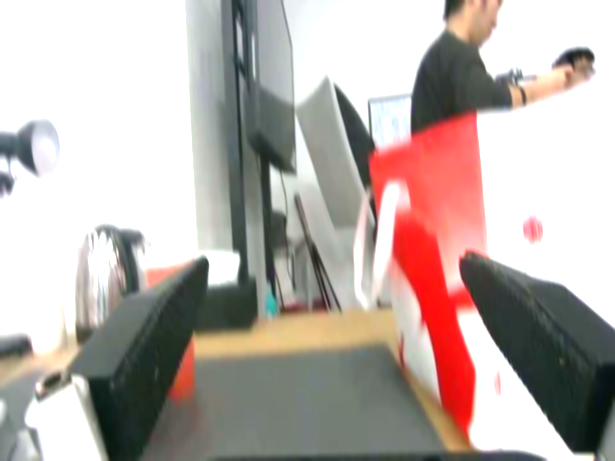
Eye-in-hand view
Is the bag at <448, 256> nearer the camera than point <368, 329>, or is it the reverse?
bag at <448, 256>
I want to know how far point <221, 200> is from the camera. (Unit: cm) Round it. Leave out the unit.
112
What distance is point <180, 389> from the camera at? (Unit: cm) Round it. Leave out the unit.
52
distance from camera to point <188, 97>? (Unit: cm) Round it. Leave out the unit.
91
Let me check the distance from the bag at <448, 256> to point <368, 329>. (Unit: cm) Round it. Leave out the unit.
45
